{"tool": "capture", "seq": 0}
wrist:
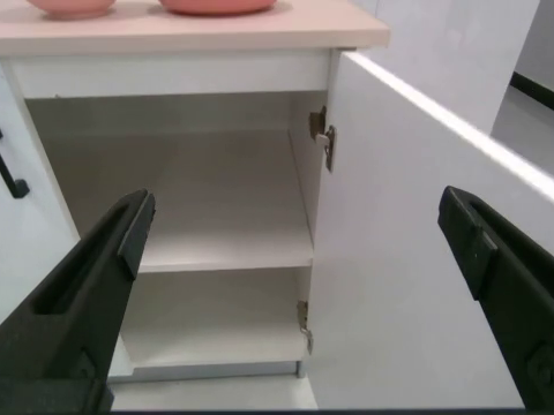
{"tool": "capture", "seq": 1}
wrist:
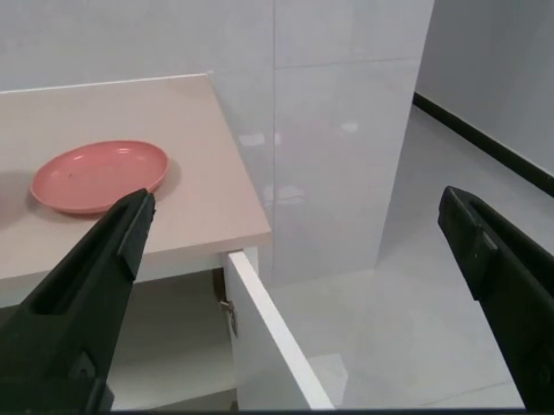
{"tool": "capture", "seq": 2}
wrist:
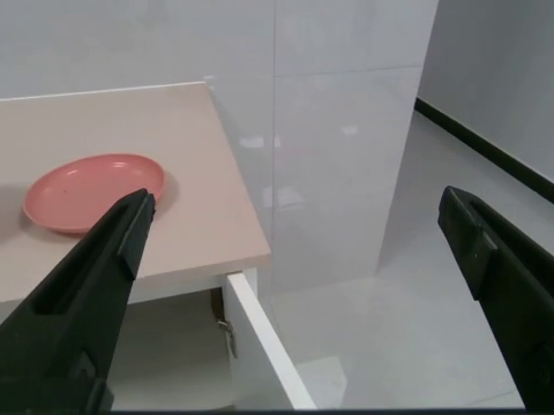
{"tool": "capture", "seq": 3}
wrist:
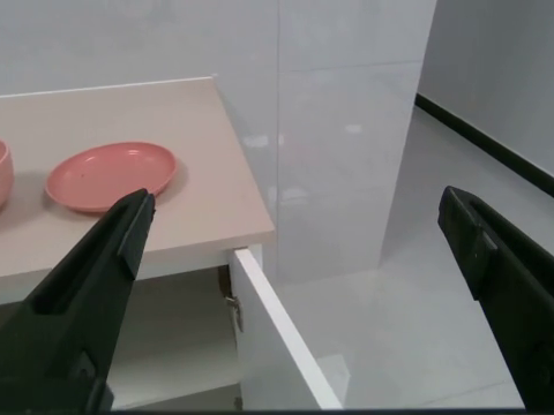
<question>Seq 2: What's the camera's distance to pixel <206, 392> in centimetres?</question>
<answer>About 63.9cm</answer>
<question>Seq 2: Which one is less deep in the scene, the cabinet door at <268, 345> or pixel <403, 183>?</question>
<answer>The cabinet door at <268, 345></answer>
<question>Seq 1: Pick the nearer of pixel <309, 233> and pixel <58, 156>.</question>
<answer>Pixel <58, 156></answer>
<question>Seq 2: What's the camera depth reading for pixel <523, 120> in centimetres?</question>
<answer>About 163.3cm</answer>
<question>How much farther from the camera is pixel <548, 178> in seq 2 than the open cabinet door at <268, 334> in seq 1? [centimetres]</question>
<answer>123.6cm</answer>
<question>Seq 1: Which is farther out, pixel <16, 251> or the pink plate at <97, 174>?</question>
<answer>The pink plate at <97, 174></answer>
